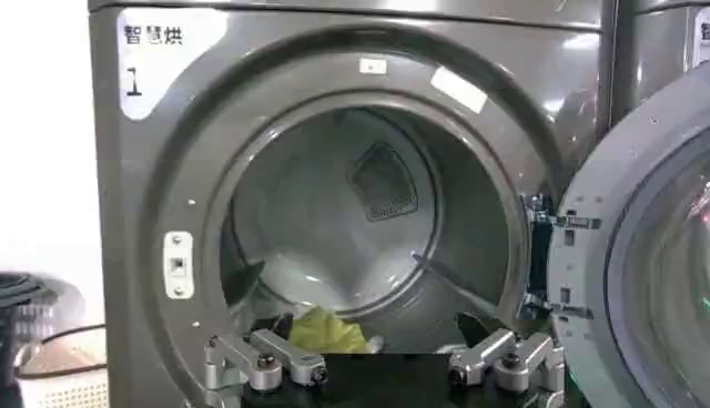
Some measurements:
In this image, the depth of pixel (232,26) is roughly 8.0 in.
